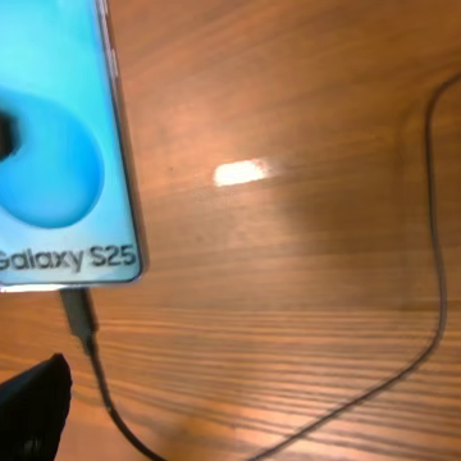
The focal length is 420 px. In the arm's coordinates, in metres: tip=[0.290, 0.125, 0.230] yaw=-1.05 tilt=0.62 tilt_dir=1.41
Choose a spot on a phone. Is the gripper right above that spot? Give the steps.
Phone: pixel (17, 55)
Going straight down, the gripper lands at: (431, 261)
Offset right in the image ≈ -0.107 m
Offset up in the image ≈ 0.093 m
Image right, in the arm's axes = (cos(yaw), sin(yaw)) = (cos(-1.05), sin(-1.05)) = (0.498, -0.867)
Image up, in the arm's axes = (-sin(yaw), cos(yaw)) = (0.867, 0.498)
Move = offset right × image right + offset up × image up = -0.107 × (0.498, -0.867) + 0.093 × (0.867, 0.498) = (0.027, 0.139) m
New position = tip + move = (0.290, 0.125) + (0.027, 0.139) = (0.317, 0.264) m
Length of the move = √(0.027² + 0.139²) = 0.142 m
Lined up (within 0.02 m)? 0.142 ≥ 0.02, so no
